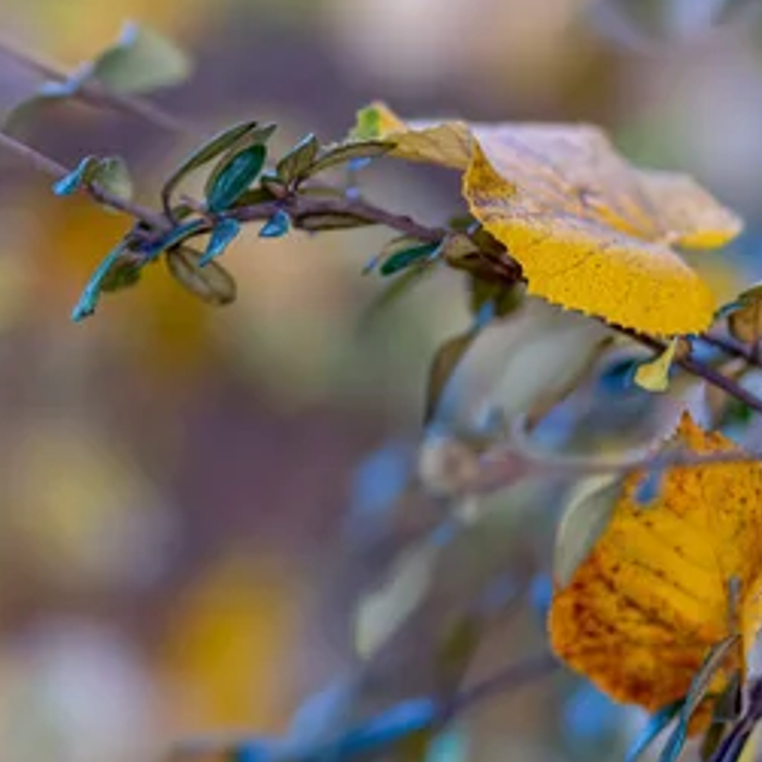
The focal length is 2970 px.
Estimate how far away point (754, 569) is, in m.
0.355
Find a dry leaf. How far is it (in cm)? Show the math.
Pixel: (581, 217)
Endpoints: (374, 107), (711, 292)
Size in the image = √((711 - 374)² + (292 - 107)²) = 384 px
Actual size ≈ 4.6 cm
Depth = focal length × actual size / size in the image = 2970 × 4.6 / 384 = 35.6 cm
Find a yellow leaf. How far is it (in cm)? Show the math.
Pixel: (672, 578)
Endpoints: (599, 687), (751, 466)
Size in the image = √((751 - 599)² + (687 - 466)²) = 268 px
Actual size ≈ 3.3 cm
Depth = focal length × actual size / size in the image = 2970 × 3.3 / 268 = 36.6 cm
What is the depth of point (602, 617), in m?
0.366
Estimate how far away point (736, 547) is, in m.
0.356
